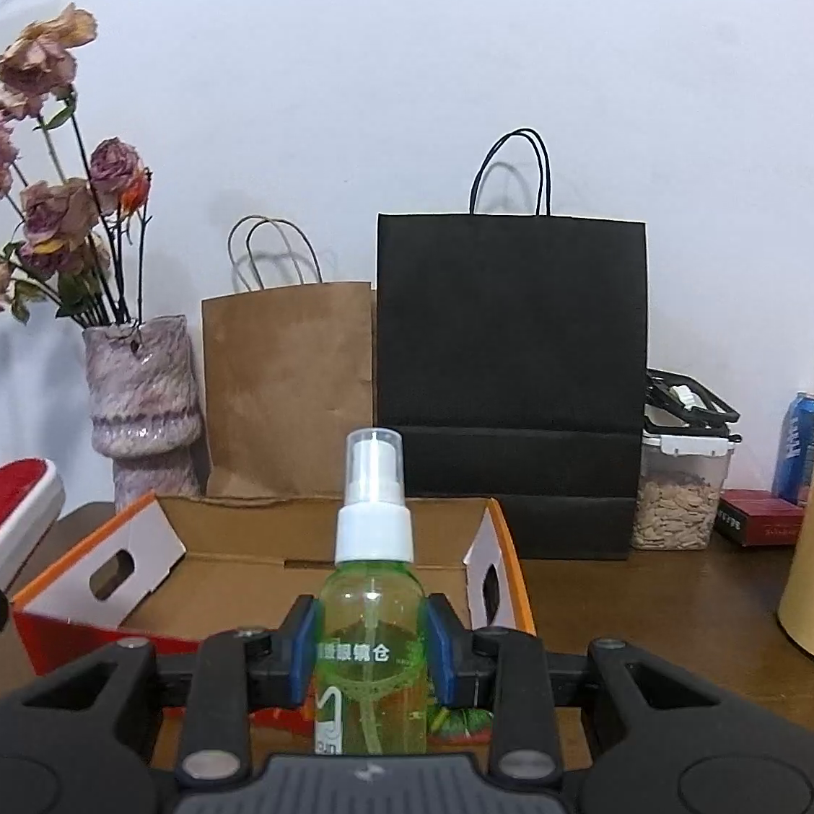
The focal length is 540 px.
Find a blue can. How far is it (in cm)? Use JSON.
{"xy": [804, 413], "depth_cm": 49.1}
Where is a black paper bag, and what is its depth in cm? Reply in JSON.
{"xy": [512, 325], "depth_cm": 46.5}
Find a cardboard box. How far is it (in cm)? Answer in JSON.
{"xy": [175, 570], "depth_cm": 50.2}
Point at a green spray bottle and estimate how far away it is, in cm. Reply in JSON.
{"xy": [372, 654], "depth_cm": 12.4}
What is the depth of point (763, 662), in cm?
31.6
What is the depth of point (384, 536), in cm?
14.2
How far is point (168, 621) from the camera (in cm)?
41.7
